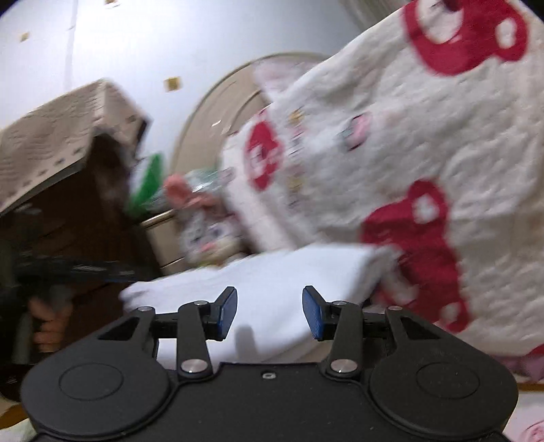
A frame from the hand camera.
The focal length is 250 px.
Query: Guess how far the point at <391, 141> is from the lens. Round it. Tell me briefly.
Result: Roughly 32 centimetres from the viewpoint.
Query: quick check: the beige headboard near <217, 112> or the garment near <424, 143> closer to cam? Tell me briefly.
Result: The garment is nearer.
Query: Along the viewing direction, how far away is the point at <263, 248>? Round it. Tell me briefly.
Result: Around 72 centimetres.
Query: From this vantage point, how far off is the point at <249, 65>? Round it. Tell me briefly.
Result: It's 122 centimetres away.
